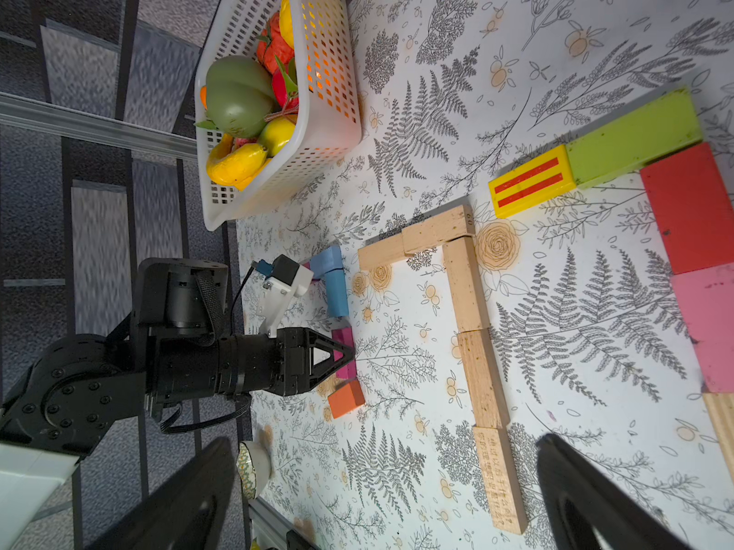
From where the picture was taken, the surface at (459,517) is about 0.290 m away.
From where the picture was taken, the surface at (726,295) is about 0.150 m away.
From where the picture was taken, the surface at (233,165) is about 0.426 m away.
